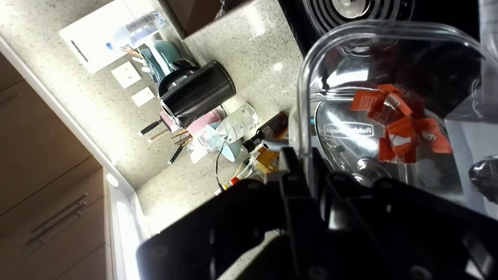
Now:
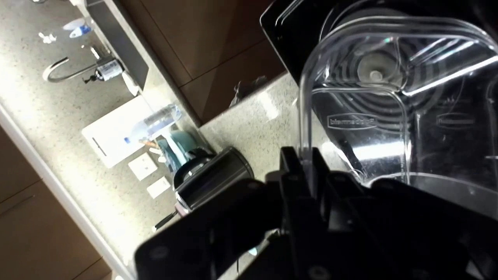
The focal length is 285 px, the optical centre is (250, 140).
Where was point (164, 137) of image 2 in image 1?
[148, 46]
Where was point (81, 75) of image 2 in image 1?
out of view
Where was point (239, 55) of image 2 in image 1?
out of view
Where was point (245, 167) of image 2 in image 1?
[228, 81]
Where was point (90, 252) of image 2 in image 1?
[80, 151]
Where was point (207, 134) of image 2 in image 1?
[191, 46]
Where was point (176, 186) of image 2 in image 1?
[161, 95]
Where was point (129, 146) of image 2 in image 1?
[112, 52]
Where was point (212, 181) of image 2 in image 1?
[196, 93]
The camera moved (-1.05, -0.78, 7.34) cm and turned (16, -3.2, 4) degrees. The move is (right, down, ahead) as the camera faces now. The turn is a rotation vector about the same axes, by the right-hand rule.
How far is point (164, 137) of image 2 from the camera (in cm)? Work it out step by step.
Same point in image 1: (148, 46)
Lens distortion: small
Without the rotation = (148, 46) rotated by (-16, 3.2, -4) degrees = (167, 136)
Shift in x = 167 − 164 = 3 px, too small to triangulate
Depth by eye ≈ 154.0 cm
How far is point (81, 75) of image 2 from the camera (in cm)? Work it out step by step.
Same point in image 1: out of view, so can't triangulate
Depth by eye ≈ 140.2 cm
